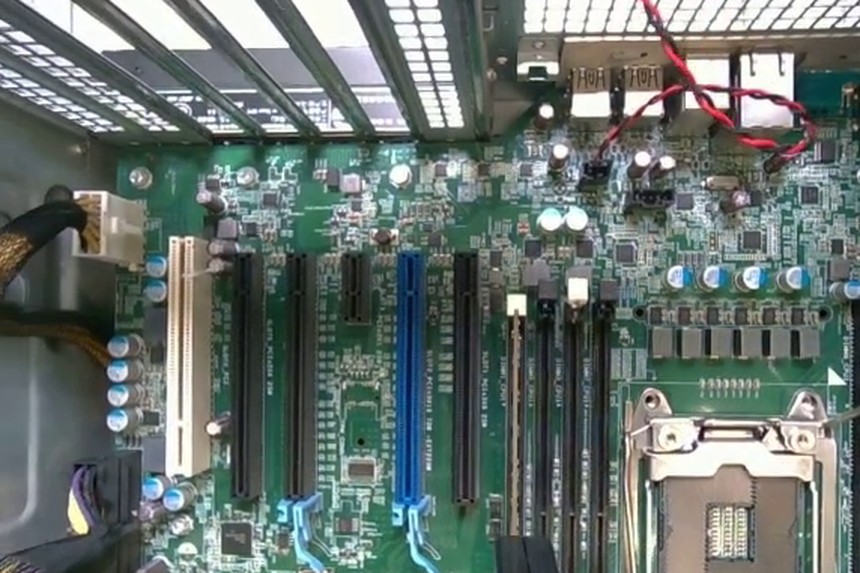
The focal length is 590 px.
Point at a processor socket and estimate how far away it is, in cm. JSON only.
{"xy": [740, 498], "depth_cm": 21.2}
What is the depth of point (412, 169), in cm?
22.2
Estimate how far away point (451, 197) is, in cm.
22.2
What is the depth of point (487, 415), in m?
0.220
